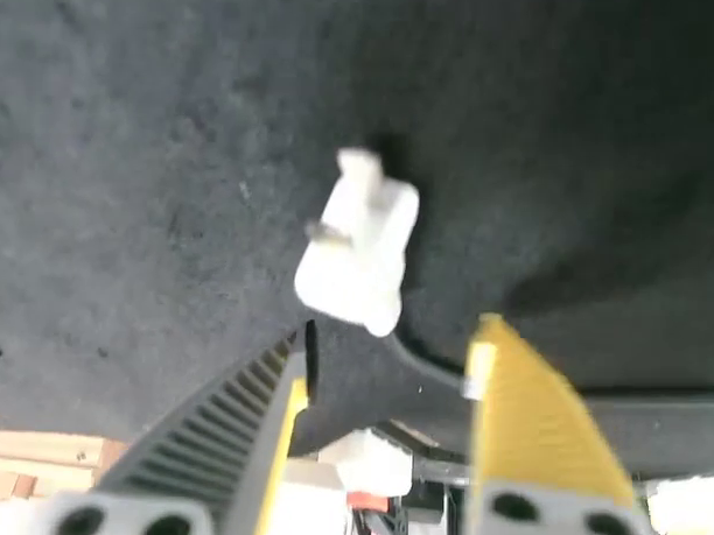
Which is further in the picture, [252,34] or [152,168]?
[152,168]

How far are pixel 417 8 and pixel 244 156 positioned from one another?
39 mm

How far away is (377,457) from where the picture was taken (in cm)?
24.7

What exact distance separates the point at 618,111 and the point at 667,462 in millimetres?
205

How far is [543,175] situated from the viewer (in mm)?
90

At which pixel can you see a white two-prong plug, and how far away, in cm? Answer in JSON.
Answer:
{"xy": [358, 246], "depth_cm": 10.1}

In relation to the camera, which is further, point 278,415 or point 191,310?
point 191,310

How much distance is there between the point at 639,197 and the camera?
9.3 cm

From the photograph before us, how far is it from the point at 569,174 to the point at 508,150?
0.040 ft

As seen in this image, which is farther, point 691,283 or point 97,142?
point 691,283

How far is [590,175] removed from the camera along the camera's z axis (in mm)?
90

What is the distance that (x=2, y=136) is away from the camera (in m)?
0.091

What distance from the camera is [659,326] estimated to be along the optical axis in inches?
5.19

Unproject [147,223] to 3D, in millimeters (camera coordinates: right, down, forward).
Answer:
(-44, -9, 111)

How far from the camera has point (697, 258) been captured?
0.351 ft

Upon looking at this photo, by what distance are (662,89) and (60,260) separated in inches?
5.03

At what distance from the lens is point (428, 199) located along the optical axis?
0.319 feet

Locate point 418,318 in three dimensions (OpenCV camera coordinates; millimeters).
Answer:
(16, 13, 138)
